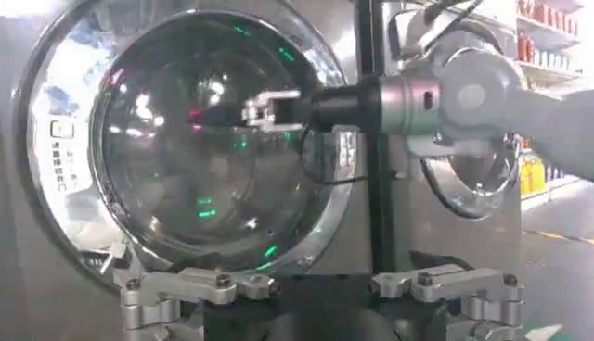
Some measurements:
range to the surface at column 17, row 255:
39.8 centimetres
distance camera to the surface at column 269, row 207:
57.5 centimetres
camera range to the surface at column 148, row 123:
48.3 centimetres
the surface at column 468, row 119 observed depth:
29.3 centimetres
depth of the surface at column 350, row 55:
67.4 centimetres
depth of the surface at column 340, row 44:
65.6 centimetres
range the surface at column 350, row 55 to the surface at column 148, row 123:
44.2 centimetres
